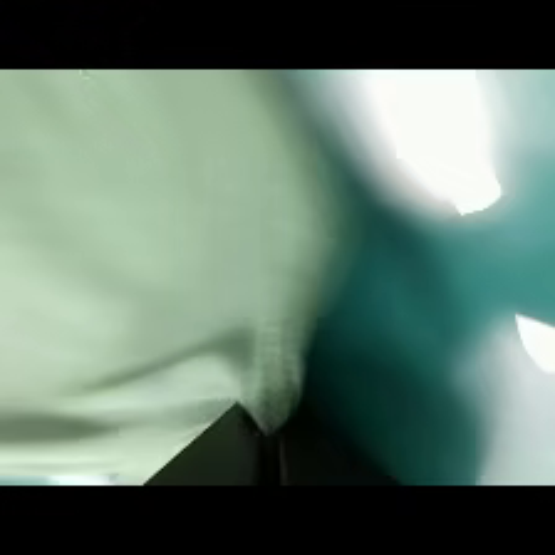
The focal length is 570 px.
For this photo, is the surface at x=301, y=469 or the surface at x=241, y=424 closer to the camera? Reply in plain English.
The surface at x=301, y=469, I think.
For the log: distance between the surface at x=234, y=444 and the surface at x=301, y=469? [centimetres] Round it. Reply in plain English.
Looks like 2 cm.
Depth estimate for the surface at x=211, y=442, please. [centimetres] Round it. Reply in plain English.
It's 15 cm away.
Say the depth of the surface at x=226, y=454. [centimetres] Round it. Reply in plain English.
Close to 14 cm.
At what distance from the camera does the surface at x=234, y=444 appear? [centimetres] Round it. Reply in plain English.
Somewhere near 15 cm.
